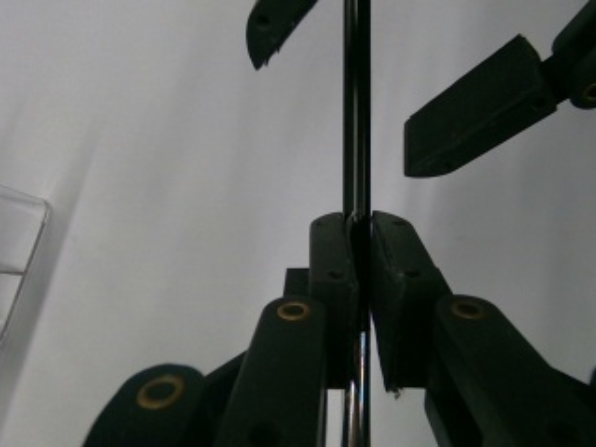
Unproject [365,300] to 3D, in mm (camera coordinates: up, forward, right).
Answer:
(-17, 90, 15)

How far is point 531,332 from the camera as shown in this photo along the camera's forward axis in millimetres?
189

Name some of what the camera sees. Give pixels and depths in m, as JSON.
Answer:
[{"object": "stick", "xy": [354, 231], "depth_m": 0.088}, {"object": "thin black handle", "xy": [354, 112], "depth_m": 0.090}]

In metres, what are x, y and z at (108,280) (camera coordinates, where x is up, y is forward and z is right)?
(-0.031, 0.226, -0.104)

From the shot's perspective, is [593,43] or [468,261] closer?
[593,43]

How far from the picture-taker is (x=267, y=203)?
22.2 centimetres

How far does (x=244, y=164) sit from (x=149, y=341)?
108mm

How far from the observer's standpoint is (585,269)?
0.191 m

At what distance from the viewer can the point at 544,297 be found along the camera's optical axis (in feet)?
0.628

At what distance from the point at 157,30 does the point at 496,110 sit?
9.04 inches

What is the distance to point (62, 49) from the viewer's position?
264 millimetres

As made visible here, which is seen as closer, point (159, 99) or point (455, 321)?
point (455, 321)

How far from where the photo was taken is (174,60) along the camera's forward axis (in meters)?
0.251

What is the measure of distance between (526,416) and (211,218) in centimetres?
19.5

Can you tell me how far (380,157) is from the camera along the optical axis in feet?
0.718

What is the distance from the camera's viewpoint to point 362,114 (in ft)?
0.294

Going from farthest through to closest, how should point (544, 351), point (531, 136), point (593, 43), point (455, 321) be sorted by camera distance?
point (531, 136) > point (544, 351) > point (593, 43) > point (455, 321)

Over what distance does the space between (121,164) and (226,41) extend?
9.7 cm
